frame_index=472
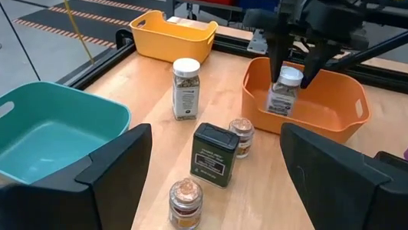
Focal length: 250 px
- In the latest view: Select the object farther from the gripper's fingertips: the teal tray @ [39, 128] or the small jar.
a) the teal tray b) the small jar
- a)
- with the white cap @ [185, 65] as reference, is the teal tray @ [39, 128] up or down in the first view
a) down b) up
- a)
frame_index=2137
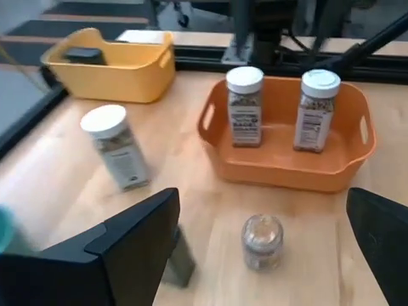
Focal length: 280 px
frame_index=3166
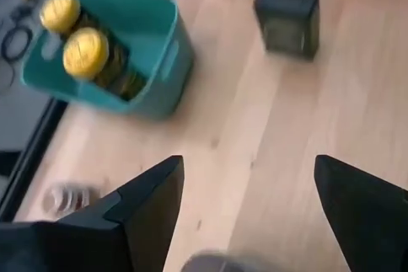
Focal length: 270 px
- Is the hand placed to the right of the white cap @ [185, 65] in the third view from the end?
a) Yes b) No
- a)
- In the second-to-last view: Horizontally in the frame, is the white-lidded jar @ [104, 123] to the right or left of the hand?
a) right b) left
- b)
